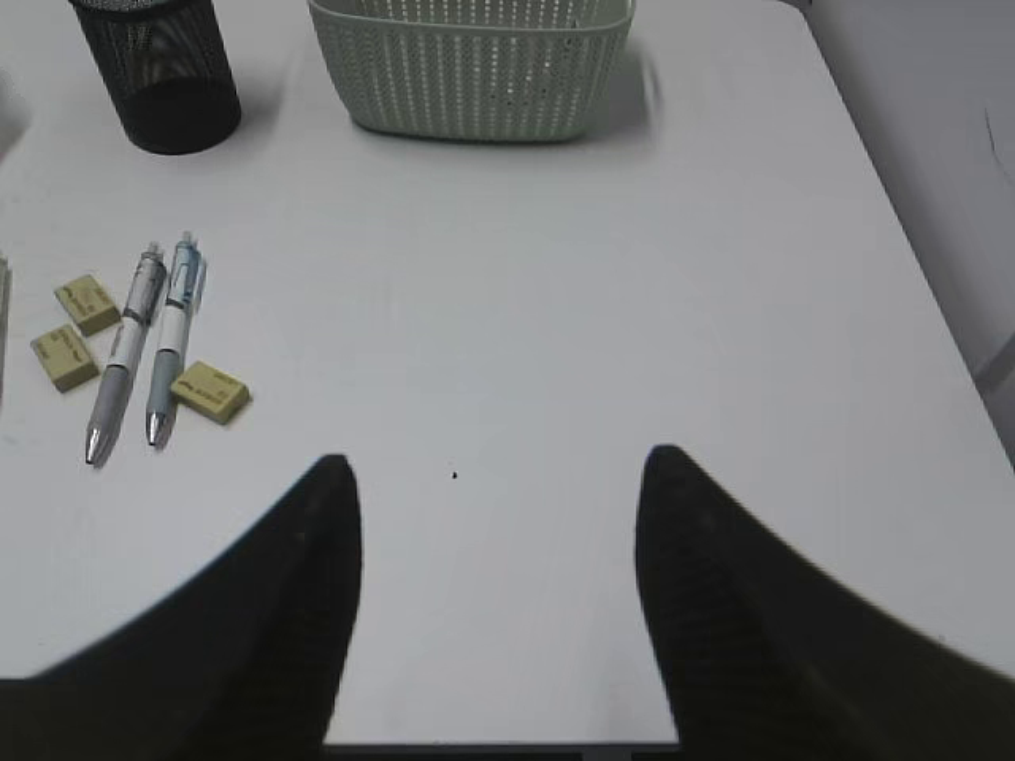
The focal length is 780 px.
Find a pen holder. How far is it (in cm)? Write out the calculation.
Pixel: (156, 48)
Edges: (107, 83), (224, 50)
Span in pixels = √((224 - 107)² + (83 - 50)²) = 122 px
Real span ≈ 7.1 cm
Distance from the camera = focal length × real span / span in pixels = 780 × 7.1 / 122 = 45.4 cm
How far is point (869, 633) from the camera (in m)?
0.073
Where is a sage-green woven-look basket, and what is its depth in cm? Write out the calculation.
Pixel: (455, 70)
Edges: (329, 70), (611, 70)
Span in pixels = 611 - 329 = 282 px
Real span ≈ 17.4 cm
Distance from the camera = focal length × real span / span in pixels = 780 × 17.4 / 282 = 48.1 cm
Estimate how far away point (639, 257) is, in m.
0.461
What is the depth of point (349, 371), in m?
0.402
